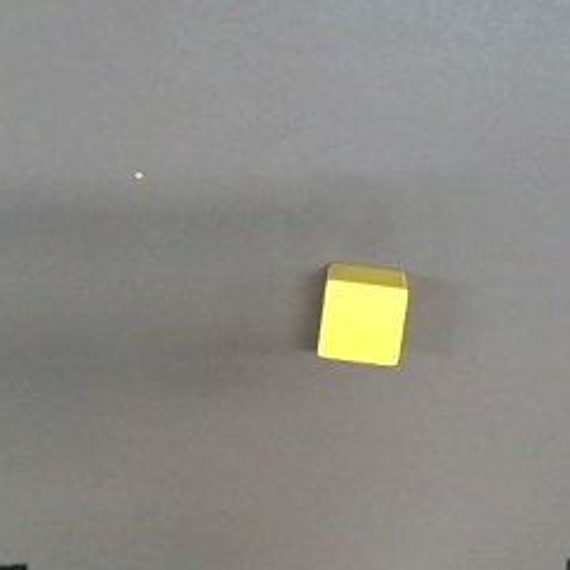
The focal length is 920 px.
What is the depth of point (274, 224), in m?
0.588
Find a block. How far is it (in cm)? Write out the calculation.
Pixel: (366, 316)
Edges: (321, 309), (405, 320)
Size in the image = √((405 − 321)² + (320 − 309)²) = 85 px
True size ≈ 5.0 cm
Distance from the camera = focal length × true size / size in the image = 920 × 5.0 / 85 = 54.1 cm
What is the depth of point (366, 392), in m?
0.608
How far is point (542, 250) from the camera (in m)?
0.589
